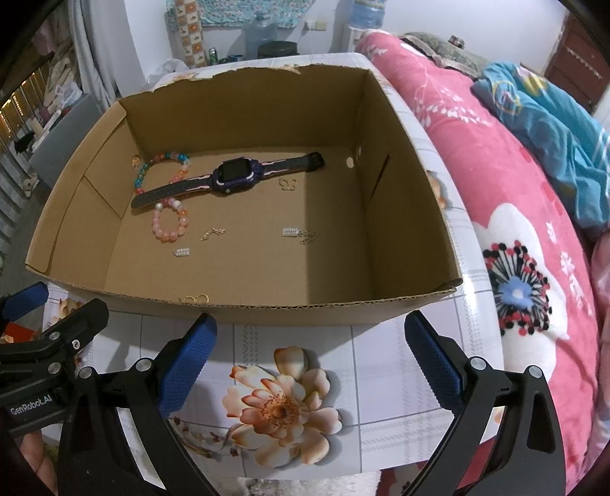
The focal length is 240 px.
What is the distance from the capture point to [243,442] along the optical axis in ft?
0.459

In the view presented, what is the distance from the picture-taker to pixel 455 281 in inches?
3.56

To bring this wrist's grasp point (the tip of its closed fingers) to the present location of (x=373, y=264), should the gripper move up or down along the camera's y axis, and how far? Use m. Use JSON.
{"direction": "up", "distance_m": 0.025}

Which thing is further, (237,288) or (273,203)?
(273,203)

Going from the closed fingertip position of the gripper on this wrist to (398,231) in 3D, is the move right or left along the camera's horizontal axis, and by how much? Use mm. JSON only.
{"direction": "right", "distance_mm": 57}

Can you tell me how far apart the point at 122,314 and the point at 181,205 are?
136mm

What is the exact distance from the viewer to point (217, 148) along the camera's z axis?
0.262 m

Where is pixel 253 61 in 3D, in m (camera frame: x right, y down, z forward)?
(-0.152, -0.485, 0.441)

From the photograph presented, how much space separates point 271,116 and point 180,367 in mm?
251

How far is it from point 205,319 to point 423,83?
517mm

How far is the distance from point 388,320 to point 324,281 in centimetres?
6.7

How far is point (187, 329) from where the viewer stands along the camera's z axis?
0.585 feet

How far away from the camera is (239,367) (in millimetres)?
169

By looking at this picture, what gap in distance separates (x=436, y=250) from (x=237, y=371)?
17.0cm

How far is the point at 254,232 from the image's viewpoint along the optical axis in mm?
219

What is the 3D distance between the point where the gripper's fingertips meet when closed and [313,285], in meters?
0.072

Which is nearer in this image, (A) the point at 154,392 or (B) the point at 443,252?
(A) the point at 154,392

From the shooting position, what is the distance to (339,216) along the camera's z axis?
0.231 m

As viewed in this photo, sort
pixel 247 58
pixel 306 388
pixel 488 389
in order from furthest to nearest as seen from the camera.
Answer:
pixel 247 58
pixel 306 388
pixel 488 389

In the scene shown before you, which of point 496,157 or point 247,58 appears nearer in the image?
point 496,157

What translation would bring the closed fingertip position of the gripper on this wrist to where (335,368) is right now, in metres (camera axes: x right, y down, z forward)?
(0.018, 0.059, 0.044)

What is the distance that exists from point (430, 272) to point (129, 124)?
352 mm

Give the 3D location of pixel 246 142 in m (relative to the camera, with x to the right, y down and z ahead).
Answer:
(-0.081, -0.133, 0.259)

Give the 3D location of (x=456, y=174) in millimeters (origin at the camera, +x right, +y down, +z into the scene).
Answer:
(193, -103, 260)

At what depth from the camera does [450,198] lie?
9.08 inches

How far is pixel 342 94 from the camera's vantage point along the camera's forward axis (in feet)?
0.672

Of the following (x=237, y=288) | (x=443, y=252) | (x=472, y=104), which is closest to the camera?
(x=443, y=252)
